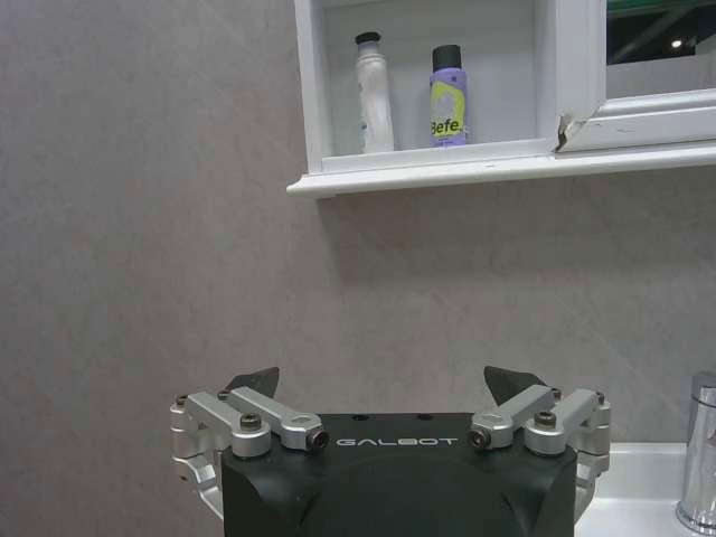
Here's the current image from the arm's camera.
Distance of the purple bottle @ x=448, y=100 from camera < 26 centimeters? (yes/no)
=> No
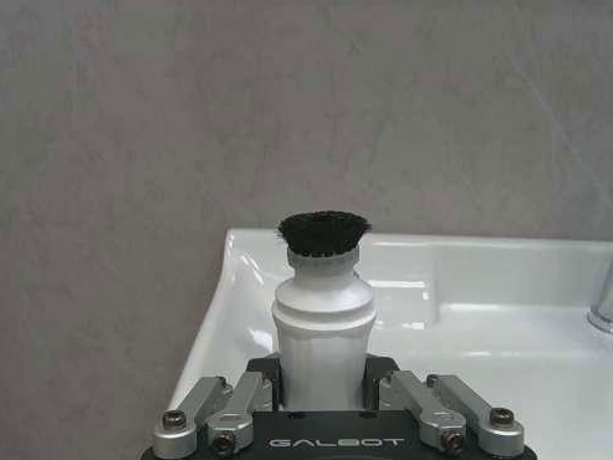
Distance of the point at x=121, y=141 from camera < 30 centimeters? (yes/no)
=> No
